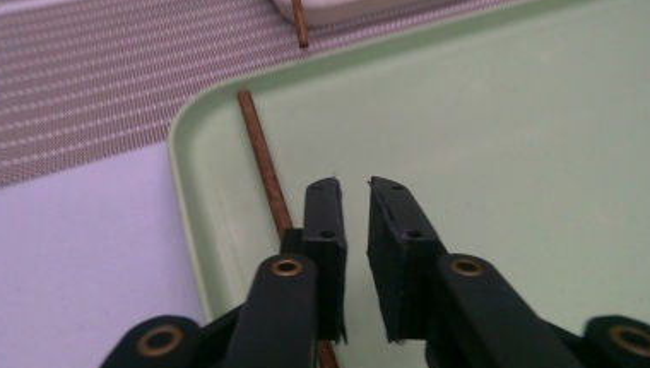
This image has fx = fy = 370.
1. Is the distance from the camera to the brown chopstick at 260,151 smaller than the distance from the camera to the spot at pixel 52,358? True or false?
False
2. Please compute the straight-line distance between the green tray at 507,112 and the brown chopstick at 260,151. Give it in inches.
4.8 in
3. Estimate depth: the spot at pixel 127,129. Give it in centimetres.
18.1 cm
